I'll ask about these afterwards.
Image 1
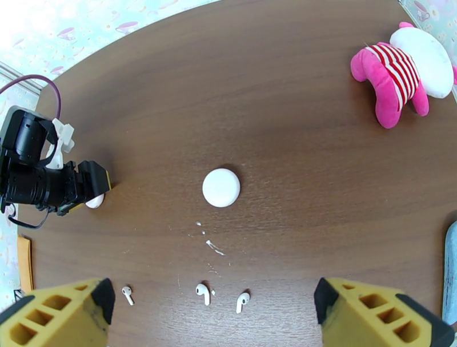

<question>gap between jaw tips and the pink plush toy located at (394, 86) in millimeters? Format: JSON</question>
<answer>{"value_mm": 289}</answer>
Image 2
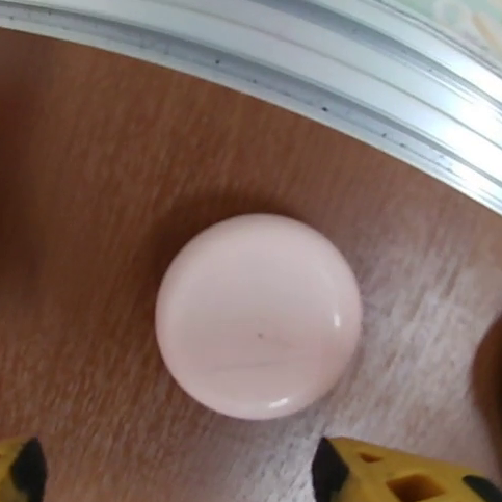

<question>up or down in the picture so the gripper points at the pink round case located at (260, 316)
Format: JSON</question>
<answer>{"value": "up"}</answer>
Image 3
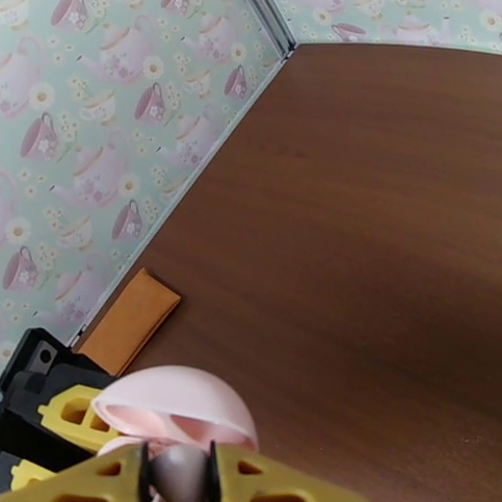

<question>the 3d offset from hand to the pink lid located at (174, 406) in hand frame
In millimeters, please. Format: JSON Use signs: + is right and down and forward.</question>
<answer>{"right_mm": -5, "down_mm": -9, "forward_mm": 10}</answer>
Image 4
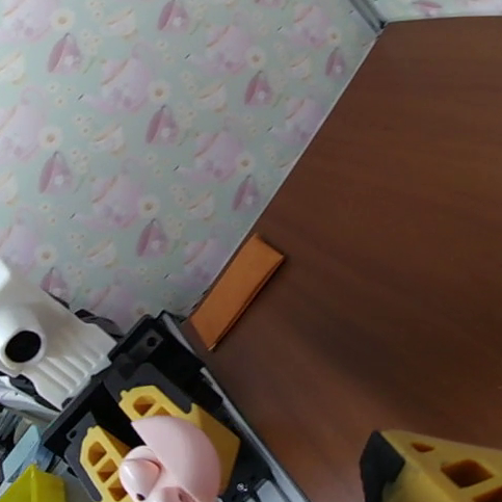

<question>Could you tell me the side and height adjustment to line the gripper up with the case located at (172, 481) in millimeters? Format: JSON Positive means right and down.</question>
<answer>{"right_mm": -8, "down_mm": 51}</answer>
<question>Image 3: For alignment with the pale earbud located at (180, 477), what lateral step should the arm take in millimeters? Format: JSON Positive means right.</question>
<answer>{"right_mm": -4}</answer>
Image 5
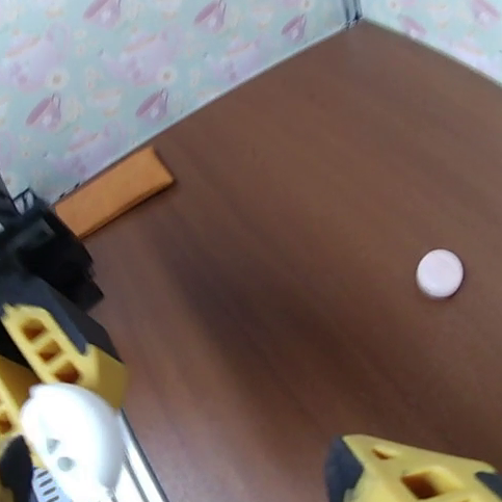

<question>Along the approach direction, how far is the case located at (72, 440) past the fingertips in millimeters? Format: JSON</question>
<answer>{"value_mm": 33}</answer>
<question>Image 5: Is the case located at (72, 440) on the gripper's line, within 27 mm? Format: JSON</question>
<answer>{"value": false}</answer>
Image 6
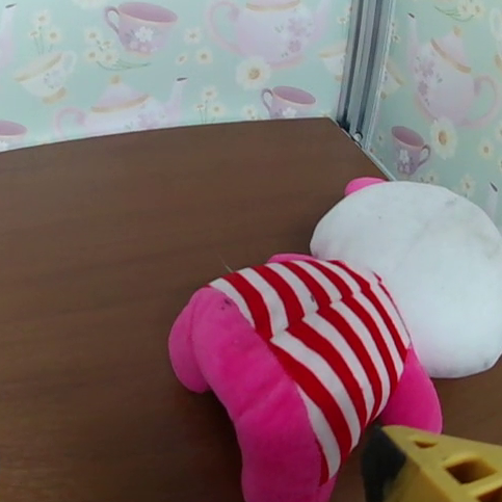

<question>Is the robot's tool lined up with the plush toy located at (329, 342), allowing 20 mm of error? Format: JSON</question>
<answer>{"value": false}</answer>
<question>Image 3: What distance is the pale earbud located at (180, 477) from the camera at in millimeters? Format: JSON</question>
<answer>{"value_mm": 80}</answer>
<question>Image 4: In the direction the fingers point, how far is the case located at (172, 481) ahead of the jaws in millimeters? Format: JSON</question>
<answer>{"value_mm": 26}</answer>
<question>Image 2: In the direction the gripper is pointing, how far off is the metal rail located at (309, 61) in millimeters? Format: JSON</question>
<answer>{"value_mm": 72}</answer>
